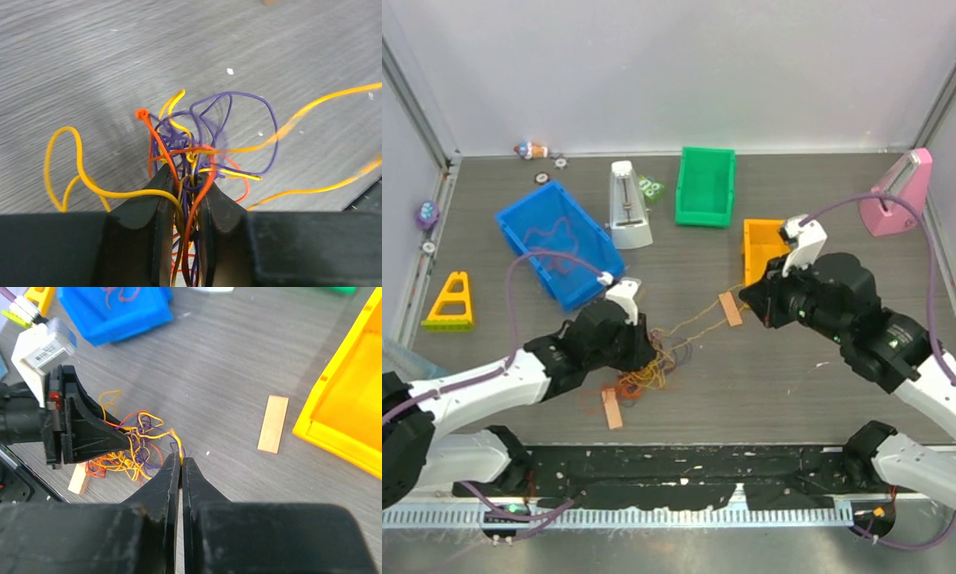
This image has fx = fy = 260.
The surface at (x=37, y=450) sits 0.475 meters from the camera.
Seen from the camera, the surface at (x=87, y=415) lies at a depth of 0.282 meters.
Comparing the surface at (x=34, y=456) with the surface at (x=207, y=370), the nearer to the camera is the surface at (x=207, y=370).
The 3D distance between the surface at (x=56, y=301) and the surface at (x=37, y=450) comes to 0.327 meters.
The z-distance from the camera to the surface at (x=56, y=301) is 0.552 meters.
